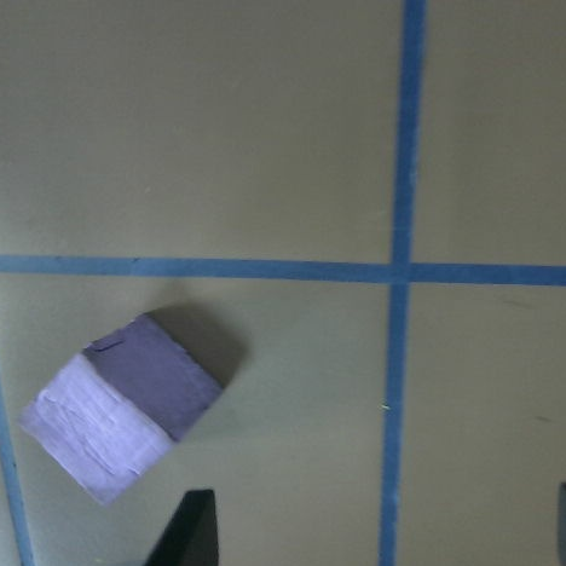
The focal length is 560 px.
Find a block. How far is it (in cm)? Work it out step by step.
Pixel: (127, 398)
Endpoints: (61, 464), (178, 345)
Apparent size = √((178 − 61)² + (464 − 345)²) = 167 px
Physical size ≈ 7.9 cm
Depth = focal length × physical size / apparent size = 560 × 7.9 / 167 = 26.5 cm
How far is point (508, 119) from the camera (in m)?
0.250
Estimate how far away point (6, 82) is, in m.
0.278
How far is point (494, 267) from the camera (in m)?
0.269
